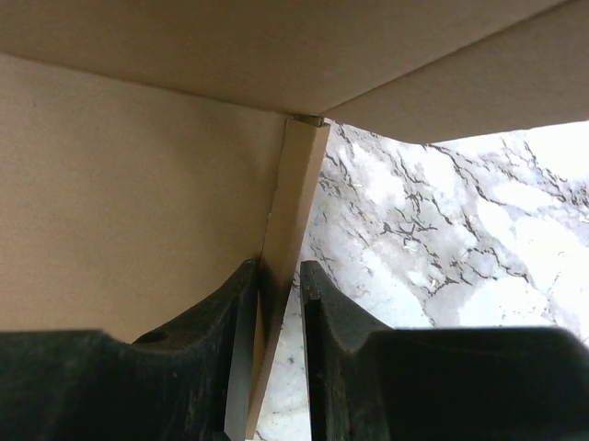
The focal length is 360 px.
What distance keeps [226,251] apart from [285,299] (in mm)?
34

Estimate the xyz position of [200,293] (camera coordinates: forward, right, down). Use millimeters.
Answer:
(160, -43, 32)

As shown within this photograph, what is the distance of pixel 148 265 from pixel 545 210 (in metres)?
0.186

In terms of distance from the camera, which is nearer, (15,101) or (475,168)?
(15,101)

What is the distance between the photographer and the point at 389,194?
0.541 feet

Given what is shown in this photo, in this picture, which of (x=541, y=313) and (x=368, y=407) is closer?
(x=368, y=407)

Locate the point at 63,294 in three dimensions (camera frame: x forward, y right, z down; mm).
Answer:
(151, -99, 31)

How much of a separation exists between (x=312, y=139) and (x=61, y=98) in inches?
3.65

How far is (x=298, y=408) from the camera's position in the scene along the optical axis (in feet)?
0.591

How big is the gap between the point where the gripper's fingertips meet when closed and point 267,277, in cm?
0.7

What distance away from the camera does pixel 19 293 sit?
14.9cm

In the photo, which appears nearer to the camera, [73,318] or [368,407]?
[368,407]

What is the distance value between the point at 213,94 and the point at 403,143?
0.278 feet

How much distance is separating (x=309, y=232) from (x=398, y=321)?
0.207 ft

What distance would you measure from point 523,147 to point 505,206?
0.092ft

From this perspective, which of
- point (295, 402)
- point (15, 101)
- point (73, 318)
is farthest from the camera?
point (295, 402)

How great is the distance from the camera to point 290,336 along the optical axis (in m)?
0.173

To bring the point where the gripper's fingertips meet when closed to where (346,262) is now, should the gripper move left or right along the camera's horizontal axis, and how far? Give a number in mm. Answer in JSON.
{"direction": "right", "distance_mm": 30}

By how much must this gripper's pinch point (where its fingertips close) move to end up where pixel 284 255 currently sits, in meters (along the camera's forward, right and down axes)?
(-0.012, 0.002, -0.005)

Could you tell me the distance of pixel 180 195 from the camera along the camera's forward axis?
14.7 cm

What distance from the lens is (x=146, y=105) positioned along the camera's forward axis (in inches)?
5.36

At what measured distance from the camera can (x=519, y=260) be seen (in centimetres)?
17.6

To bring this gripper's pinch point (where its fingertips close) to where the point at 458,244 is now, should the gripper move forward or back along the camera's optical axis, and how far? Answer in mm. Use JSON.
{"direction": "forward", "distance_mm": 23}

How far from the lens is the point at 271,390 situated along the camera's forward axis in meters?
0.177

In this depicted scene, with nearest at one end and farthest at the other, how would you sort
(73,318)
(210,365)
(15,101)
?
(210,365) → (15,101) → (73,318)

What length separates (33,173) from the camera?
0.137m

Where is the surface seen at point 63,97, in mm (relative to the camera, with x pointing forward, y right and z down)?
(130, -85, -45)
